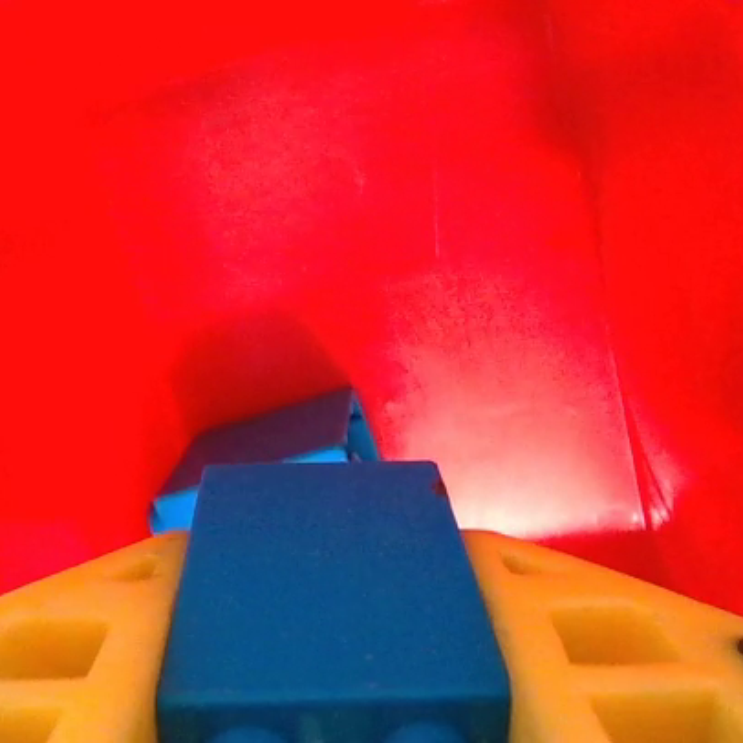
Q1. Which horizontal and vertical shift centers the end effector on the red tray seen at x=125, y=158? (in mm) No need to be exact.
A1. Roughly 43 mm left and 34 mm up.

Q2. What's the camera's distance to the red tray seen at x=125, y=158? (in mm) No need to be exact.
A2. Looks like 152 mm.

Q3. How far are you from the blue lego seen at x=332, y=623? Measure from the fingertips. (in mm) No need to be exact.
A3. 25 mm.

